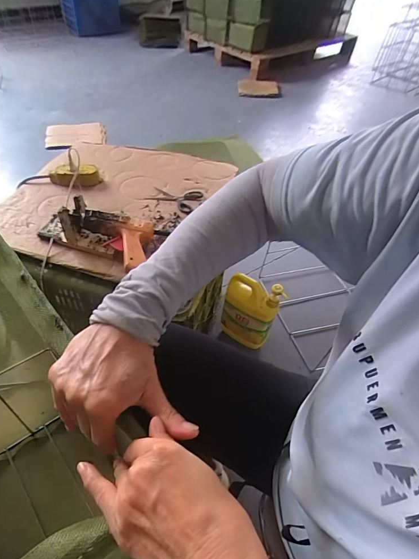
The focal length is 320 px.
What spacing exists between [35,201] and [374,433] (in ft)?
2.969

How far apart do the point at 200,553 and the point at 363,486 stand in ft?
0.470

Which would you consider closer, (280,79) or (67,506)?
(67,506)

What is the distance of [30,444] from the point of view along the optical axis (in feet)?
2.288

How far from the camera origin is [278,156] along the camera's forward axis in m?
1.939

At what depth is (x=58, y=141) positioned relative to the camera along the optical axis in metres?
1.820

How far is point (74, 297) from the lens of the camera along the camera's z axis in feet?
2.335

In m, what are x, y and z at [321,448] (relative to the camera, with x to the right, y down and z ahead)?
(0.099, 0.152, 0.281)

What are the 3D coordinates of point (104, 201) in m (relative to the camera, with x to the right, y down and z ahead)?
(-0.280, -0.196, 0.854)

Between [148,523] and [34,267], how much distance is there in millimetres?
679

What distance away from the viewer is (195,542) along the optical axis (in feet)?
0.523

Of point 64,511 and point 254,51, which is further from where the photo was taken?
point 254,51

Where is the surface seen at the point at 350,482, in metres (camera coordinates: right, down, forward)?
(0.110, 0.161, 0.246)

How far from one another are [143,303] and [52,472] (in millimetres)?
652

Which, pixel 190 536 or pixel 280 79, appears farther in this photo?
pixel 280 79

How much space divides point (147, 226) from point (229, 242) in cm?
42.2

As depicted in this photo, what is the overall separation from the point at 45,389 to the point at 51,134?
5.021 feet

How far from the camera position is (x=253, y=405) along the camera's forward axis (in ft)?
1.518

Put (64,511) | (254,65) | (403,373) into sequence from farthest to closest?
(254,65)
(64,511)
(403,373)

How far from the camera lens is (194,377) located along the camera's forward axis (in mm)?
466

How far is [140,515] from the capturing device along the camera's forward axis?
0.172m

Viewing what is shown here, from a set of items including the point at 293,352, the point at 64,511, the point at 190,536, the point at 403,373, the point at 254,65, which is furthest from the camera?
the point at 254,65

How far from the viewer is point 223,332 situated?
1.015m
